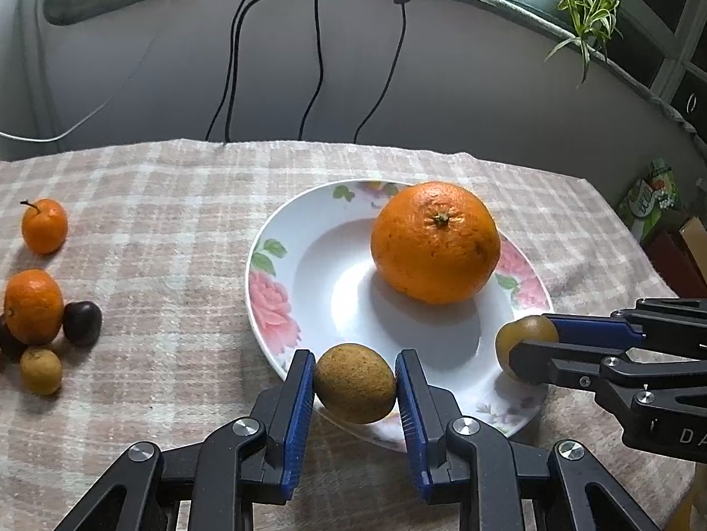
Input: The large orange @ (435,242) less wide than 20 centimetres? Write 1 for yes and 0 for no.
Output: 1
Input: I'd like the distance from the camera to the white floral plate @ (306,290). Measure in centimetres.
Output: 18.5 centimetres
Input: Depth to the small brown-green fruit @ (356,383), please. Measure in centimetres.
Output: 10.4 centimetres
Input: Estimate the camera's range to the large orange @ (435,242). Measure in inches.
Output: 6.8 inches
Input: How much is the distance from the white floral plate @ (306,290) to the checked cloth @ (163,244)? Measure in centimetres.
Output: 10.2 centimetres
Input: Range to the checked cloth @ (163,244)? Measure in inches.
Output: 7.9 inches
